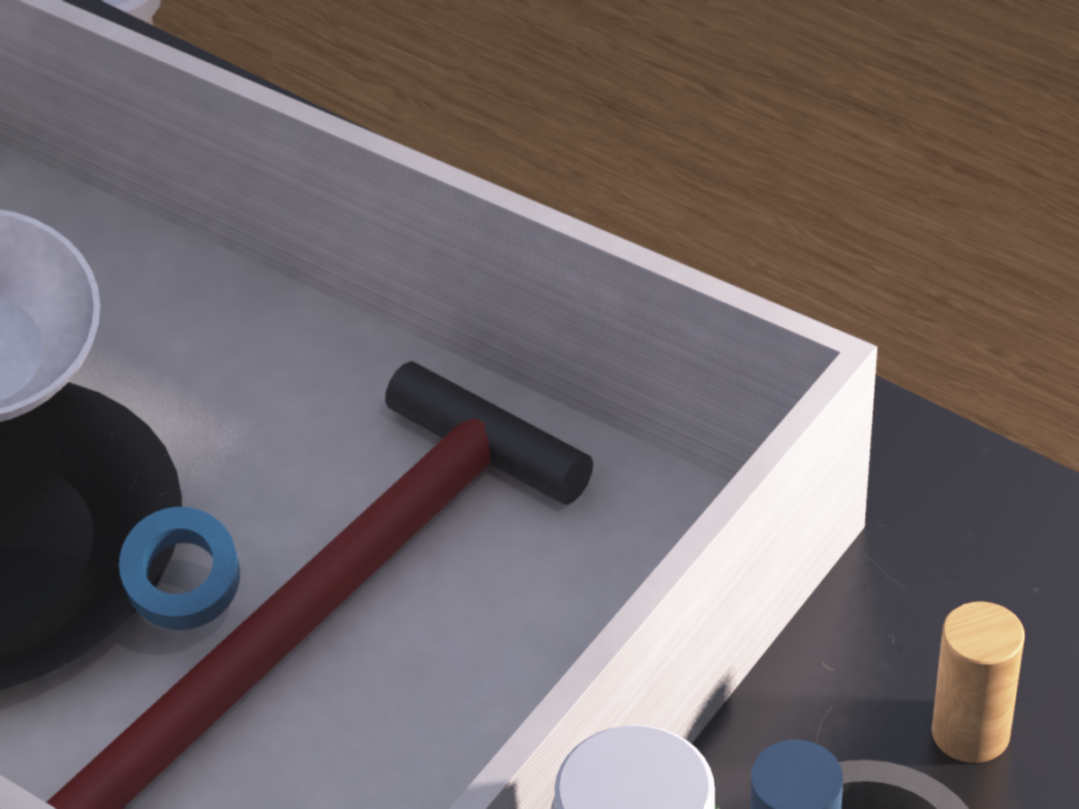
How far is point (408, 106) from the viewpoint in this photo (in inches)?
115.62

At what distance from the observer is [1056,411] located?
255.2cm

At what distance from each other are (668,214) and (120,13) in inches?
51.50

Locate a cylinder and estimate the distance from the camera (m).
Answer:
[976,681], 1.083 m

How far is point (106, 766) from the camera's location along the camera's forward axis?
110.7 cm

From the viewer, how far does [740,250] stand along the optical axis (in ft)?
8.989

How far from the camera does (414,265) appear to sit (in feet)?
4.224

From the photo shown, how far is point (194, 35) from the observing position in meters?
3.049

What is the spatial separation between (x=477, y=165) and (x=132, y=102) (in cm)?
152.2

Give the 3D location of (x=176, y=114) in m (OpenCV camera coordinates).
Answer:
(-0.188, -0.150, 1.329)

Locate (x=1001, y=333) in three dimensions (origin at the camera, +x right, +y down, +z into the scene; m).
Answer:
(0.475, -0.074, 2.634)

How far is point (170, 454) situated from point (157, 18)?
1.888 meters

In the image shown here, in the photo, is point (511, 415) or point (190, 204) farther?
point (190, 204)

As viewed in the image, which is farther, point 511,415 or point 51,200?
point 51,200

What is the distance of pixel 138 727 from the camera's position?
112.1cm

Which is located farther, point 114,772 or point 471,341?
point 471,341

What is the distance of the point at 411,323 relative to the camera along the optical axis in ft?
4.332

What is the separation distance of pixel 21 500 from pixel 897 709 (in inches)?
17.15
